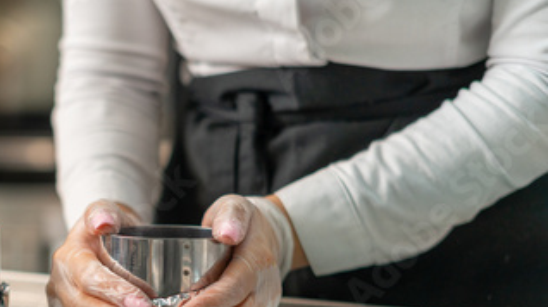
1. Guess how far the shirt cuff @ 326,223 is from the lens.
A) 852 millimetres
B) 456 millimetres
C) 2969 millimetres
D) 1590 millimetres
A) 852 millimetres
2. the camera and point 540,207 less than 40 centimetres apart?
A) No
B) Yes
A) No
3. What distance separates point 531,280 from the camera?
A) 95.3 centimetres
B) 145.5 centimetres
A) 95.3 centimetres
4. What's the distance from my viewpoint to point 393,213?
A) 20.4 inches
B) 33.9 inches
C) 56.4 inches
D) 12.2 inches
B) 33.9 inches
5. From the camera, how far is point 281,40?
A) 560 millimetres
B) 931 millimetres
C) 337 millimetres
B) 931 millimetres
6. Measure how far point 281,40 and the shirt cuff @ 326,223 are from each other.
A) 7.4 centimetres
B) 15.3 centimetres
B) 15.3 centimetres
